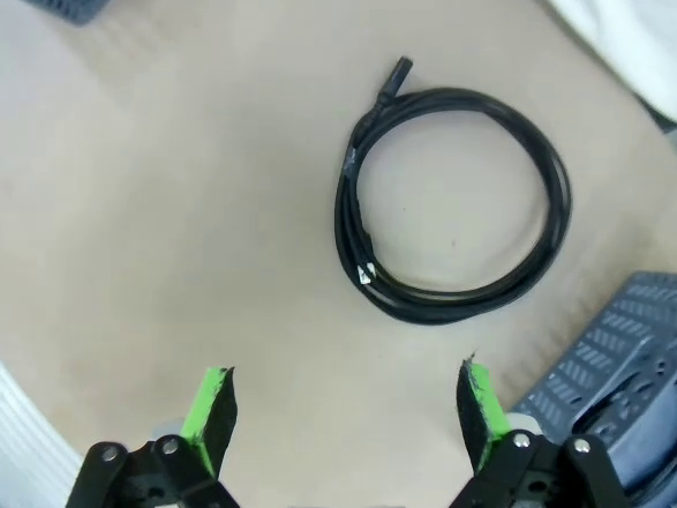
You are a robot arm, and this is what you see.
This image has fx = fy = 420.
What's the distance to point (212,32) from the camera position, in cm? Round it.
29 cm
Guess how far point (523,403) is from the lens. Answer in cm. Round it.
29 cm
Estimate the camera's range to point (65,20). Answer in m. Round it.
0.27 m
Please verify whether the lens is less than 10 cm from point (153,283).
No
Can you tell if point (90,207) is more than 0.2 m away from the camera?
Yes
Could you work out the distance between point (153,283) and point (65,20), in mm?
251 mm
